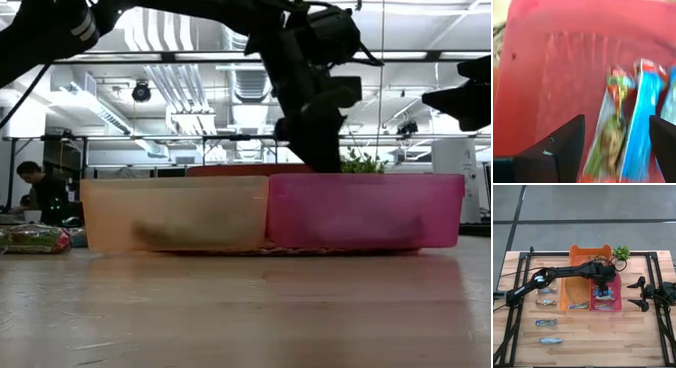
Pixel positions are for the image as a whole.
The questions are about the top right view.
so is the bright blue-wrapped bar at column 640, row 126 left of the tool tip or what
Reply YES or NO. NO.
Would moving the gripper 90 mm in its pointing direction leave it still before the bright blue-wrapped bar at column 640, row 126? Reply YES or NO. NO.
